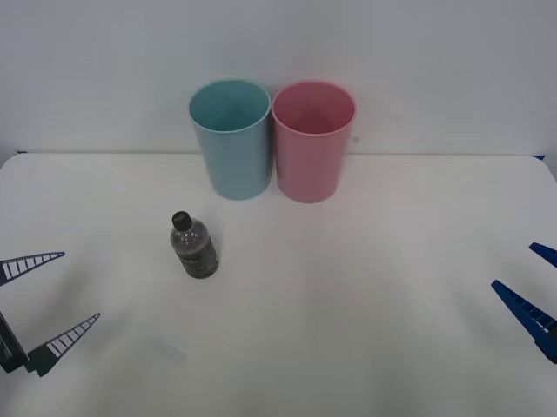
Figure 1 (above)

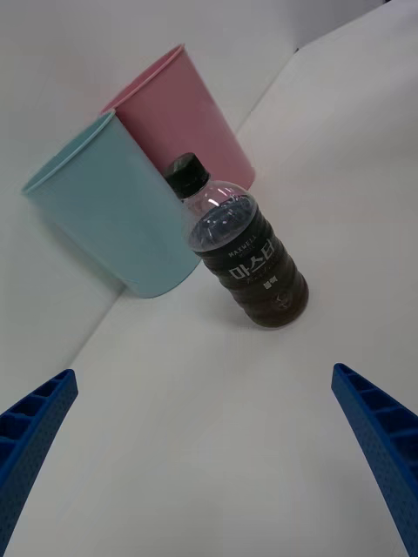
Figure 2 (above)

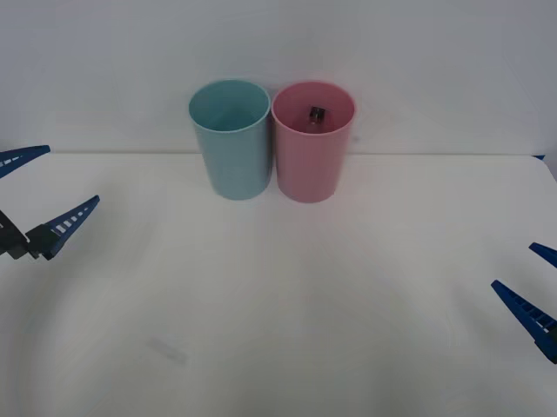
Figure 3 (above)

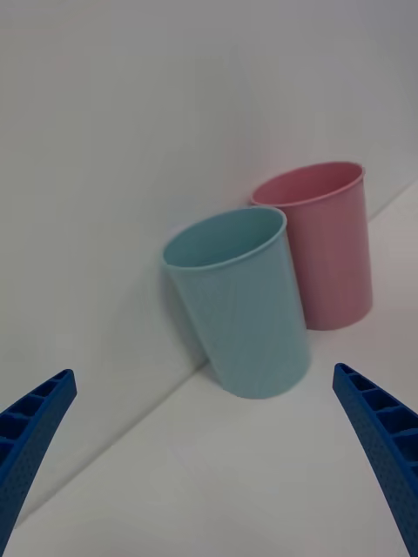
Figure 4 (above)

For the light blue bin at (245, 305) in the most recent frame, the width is 0.147 m.
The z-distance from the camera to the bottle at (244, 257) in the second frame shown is 0.280 m.
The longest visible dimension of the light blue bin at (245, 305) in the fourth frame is 0.267 m.
